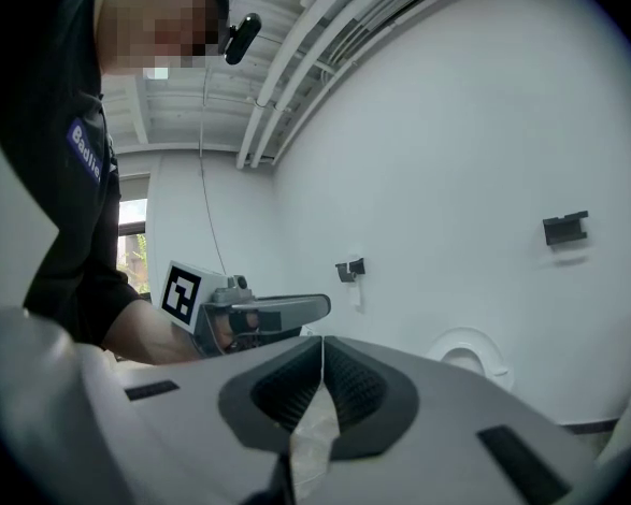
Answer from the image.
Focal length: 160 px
point (x=345, y=243) camera depth: 1125 millimetres
point (x=457, y=328) camera depth: 388 millimetres
point (x=241, y=293) camera depth: 197 millimetres
point (x=465, y=314) camera depth: 551 millimetres
